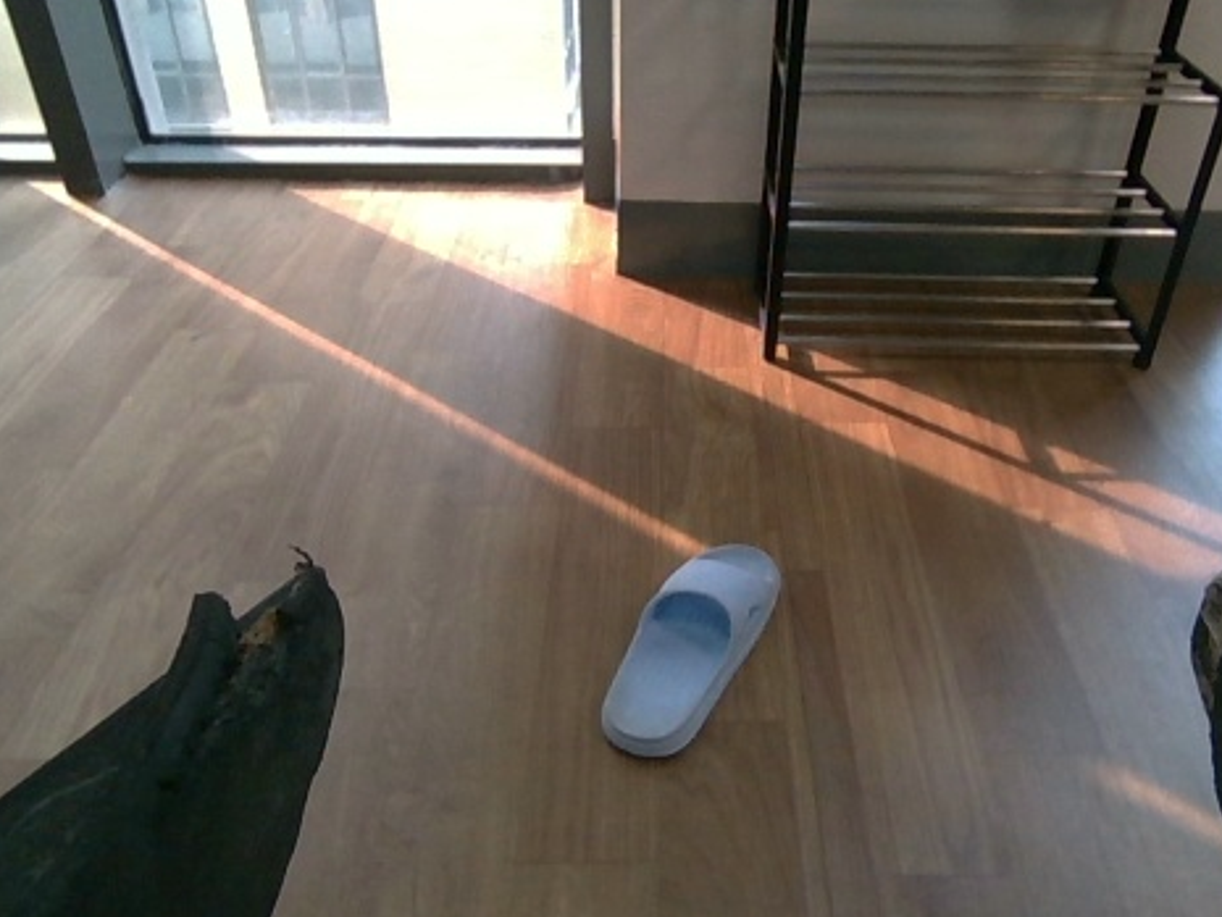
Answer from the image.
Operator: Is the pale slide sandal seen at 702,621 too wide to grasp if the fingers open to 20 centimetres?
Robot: no
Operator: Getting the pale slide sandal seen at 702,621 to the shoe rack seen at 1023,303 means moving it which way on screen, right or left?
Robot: right
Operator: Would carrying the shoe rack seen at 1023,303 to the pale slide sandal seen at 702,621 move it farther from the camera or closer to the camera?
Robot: closer
